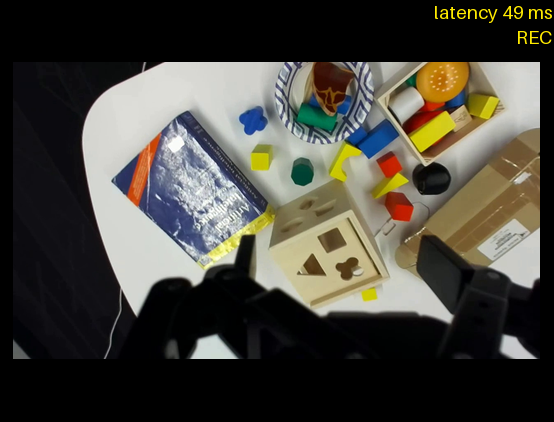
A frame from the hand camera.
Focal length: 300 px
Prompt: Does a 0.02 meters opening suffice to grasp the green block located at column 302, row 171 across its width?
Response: No

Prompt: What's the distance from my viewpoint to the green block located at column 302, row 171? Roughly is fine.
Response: About 0.52 meters

